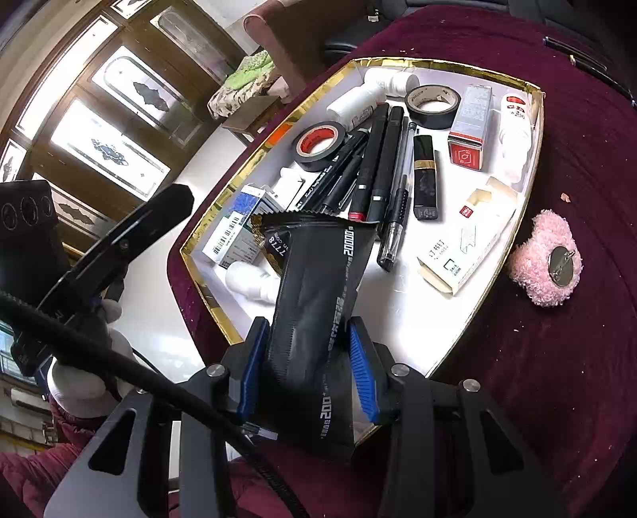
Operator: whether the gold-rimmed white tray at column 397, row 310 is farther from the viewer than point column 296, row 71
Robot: No.
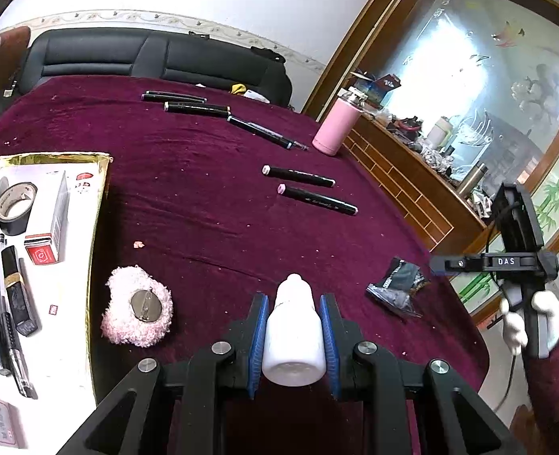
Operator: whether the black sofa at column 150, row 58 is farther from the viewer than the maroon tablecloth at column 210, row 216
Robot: Yes.
